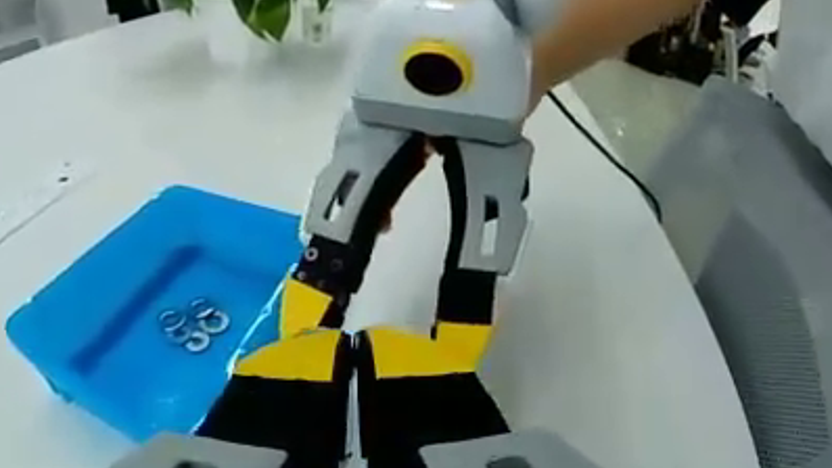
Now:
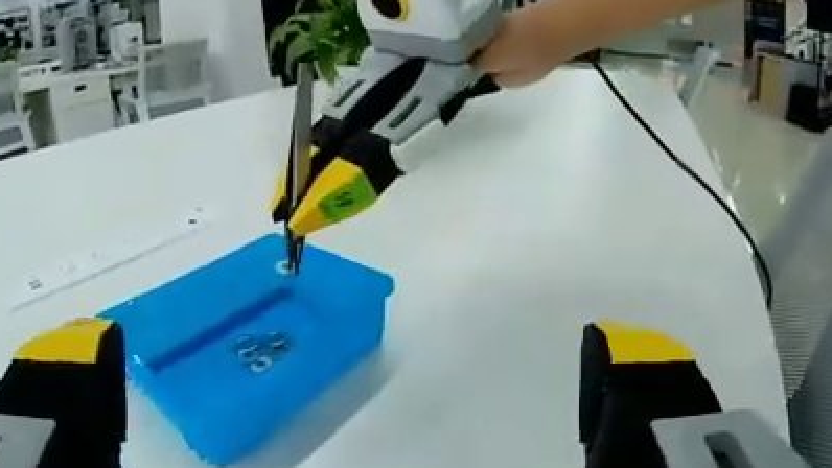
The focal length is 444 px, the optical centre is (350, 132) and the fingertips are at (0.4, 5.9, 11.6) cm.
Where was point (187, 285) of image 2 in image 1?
[92, 261]
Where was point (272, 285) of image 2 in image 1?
[176, 244]
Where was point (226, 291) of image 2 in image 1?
[133, 261]
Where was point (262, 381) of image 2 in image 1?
[204, 360]
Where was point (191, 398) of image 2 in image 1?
[129, 394]
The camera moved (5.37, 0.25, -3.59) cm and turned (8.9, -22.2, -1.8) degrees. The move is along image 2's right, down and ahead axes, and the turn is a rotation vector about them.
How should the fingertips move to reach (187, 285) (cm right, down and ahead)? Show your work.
In image 1: (92, 261)
Lens distortion: too large to triangulate
Depth ~ 28.5 cm
Right of the camera ~ -11.5 cm
Down from the camera ~ 10.8 cm
From the fingertips = (right, down, depth) - fingertips = (-11.5, 10.8, 28.5) - (0.4, 5.9, 11.6) = (-11.9, 4.9, 16.9) cm
Between the fingers? no
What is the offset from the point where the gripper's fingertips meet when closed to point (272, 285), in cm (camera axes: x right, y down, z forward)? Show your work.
In image 1: (176, 244)
Lens distortion: too large to triangulate
Depth ~ 34.1 cm
Right of the camera ~ -6.3 cm
Down from the camera ~ 12.4 cm
From the fingertips = (right, down, depth) - fingertips = (-6.3, 12.4, 34.1) - (0.4, 5.9, 11.6) = (-6.7, 6.5, 22.5) cm
Between the fingers? no
